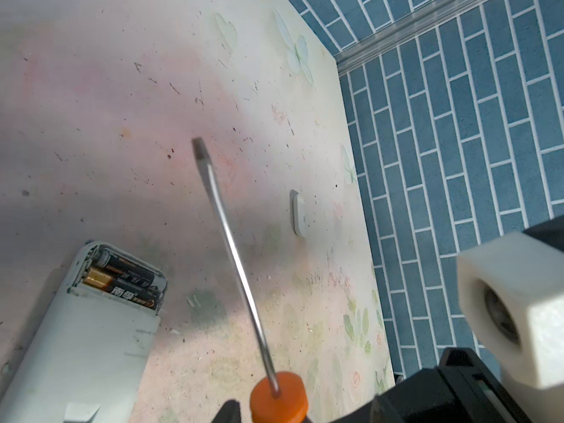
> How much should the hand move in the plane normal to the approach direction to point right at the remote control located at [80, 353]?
4.3 inches to the left, 0.9 inches down.
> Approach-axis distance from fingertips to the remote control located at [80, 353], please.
Approx. 1.8 inches.
